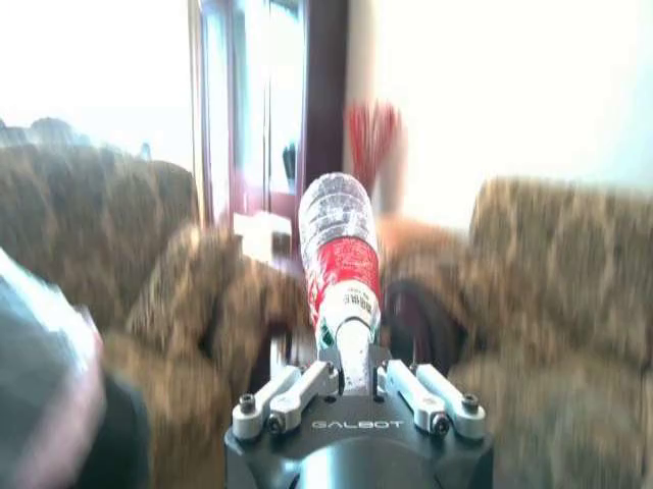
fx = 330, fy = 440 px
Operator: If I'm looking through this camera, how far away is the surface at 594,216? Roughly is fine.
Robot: Maybe 84 centimeters.
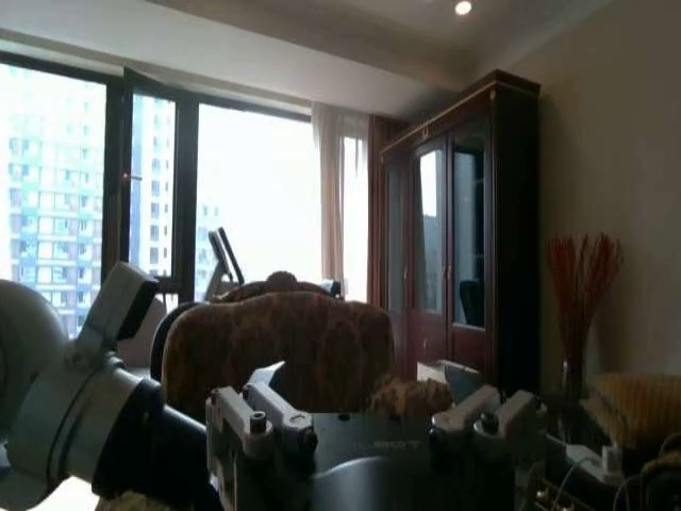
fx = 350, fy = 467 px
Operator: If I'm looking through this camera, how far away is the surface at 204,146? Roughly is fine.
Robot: Maybe 348 centimeters.
